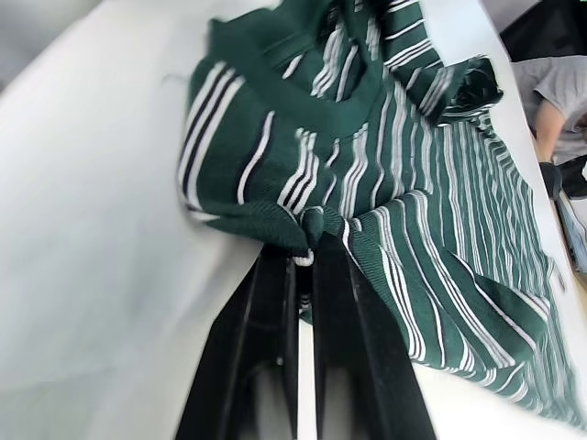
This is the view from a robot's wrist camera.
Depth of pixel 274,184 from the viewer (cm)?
11.4cm
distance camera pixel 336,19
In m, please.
0.182m
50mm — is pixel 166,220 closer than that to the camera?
no
